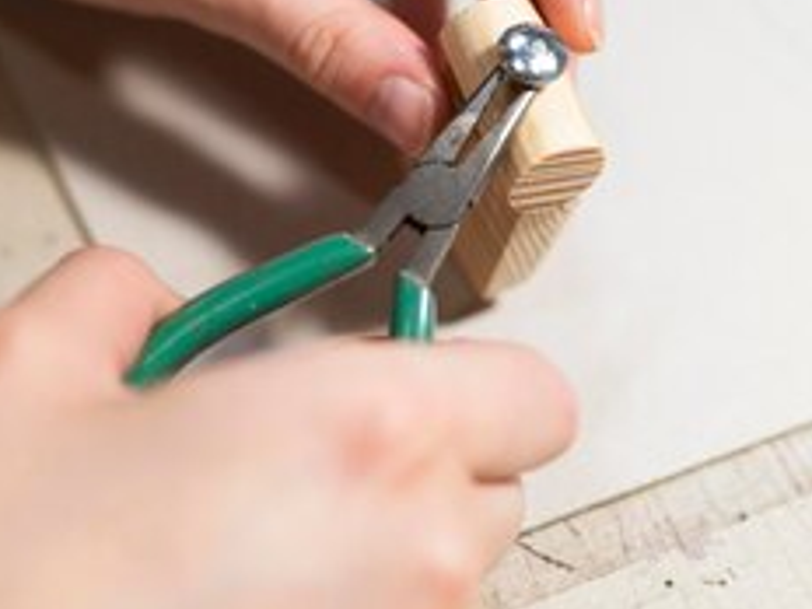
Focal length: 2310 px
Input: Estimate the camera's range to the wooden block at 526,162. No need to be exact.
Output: I'd estimate 13 in.
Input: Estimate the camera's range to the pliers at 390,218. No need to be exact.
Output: I'd estimate 13 in.
